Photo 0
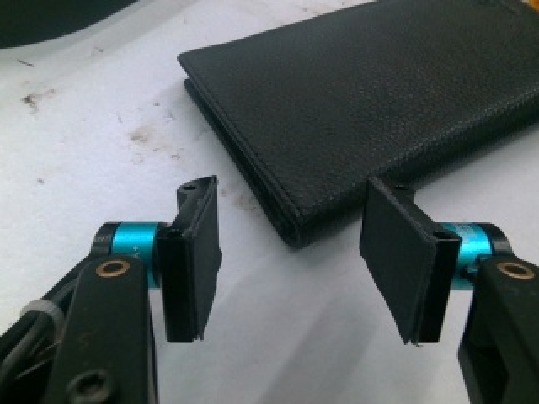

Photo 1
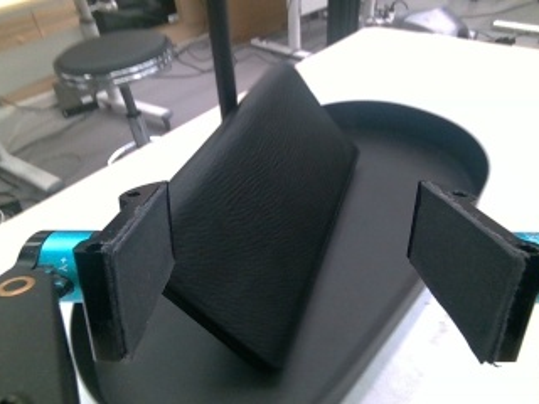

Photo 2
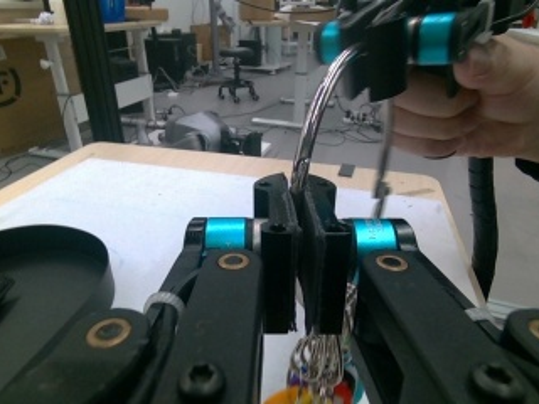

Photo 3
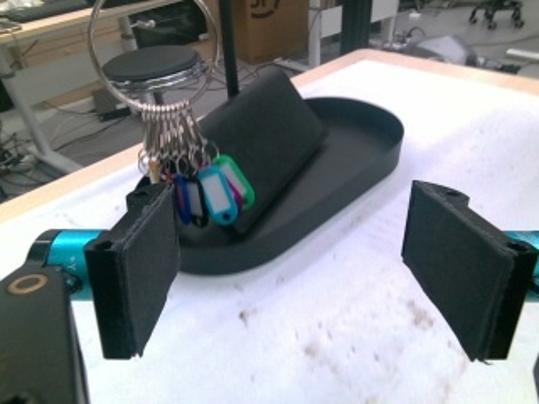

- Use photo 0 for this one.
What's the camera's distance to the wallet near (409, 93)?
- About 14.9 cm.
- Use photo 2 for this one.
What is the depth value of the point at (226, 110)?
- About 306.9 cm.
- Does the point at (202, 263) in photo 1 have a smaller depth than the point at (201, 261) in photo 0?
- No.
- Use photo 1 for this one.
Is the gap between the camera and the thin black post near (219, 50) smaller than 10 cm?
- No.
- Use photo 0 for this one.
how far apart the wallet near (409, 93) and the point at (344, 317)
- About 9.3 cm.
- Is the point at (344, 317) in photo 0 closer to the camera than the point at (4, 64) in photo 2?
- Yes.
